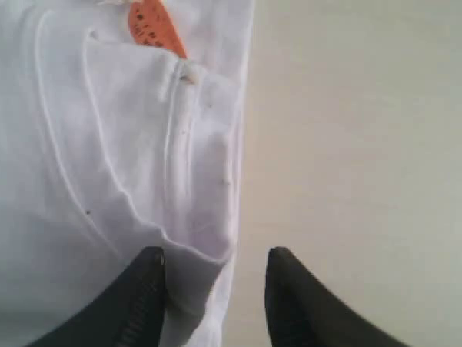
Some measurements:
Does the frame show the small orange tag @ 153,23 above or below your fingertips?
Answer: The small orange tag @ 153,23 appears above the fingertips in the frame.
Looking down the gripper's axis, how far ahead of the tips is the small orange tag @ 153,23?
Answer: Looks like 0.078 metres.
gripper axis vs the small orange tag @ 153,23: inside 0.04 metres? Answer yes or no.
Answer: No
